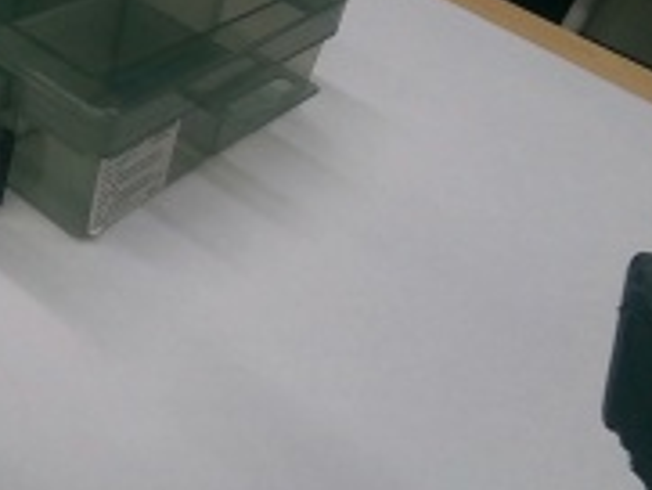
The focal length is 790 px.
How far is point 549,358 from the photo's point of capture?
252 mm

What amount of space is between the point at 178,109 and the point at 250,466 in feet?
0.31

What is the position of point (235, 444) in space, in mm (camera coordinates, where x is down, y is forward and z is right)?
(48, 188, -22)

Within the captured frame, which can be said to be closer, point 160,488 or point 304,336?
point 160,488

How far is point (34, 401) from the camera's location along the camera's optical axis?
0.18 meters

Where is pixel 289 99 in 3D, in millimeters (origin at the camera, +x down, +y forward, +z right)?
(-45, 243, -12)

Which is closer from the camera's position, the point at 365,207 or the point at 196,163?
the point at 196,163

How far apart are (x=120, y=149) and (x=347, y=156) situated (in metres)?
0.12

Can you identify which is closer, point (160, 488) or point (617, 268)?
point (160, 488)

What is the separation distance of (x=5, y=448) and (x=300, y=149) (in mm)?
160

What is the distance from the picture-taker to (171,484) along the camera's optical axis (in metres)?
0.17

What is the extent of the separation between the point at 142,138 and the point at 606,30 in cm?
164.8

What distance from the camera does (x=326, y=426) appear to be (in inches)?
7.94

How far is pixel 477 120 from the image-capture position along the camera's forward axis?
350mm

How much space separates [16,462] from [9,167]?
8.7 centimetres

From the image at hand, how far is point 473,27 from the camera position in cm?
42.4

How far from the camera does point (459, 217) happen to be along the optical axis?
291 mm

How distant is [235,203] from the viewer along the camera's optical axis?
25.5 centimetres

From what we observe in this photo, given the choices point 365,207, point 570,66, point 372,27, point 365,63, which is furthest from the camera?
point 570,66

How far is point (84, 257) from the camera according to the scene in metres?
0.21

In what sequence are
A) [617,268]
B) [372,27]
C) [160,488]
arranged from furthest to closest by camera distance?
[372,27], [617,268], [160,488]

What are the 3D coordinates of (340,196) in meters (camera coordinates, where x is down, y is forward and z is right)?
(-0.017, 0.276, 0.004)

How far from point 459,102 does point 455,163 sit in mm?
52
